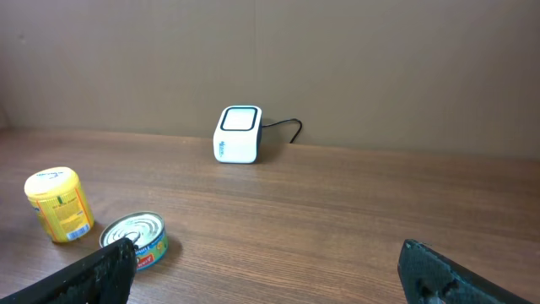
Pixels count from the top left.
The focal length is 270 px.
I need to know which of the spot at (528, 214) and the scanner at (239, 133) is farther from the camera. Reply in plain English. The scanner at (239, 133) lies farther out.
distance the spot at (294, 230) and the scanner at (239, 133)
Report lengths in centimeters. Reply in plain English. Roughly 24.4 cm in a straight line.
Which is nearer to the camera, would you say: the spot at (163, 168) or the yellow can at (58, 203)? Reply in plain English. The yellow can at (58, 203) is closer.
